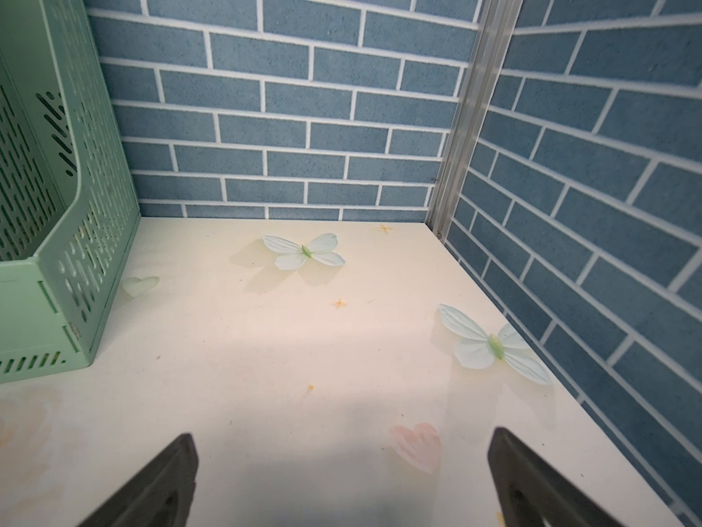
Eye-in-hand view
> Which is further off, the spot at pixel column 672, row 157 or the spot at pixel column 98, row 103? Answer in a sentence.
The farther one is the spot at pixel column 98, row 103.
> Which has the lower depth value, the spot at pixel column 635, row 495 or the spot at pixel column 511, row 379? Tell me briefly.
The spot at pixel column 635, row 495.
> i need the depth for the spot at pixel column 56, row 364
(in m) Answer in a sentence.
It's 0.207 m away.
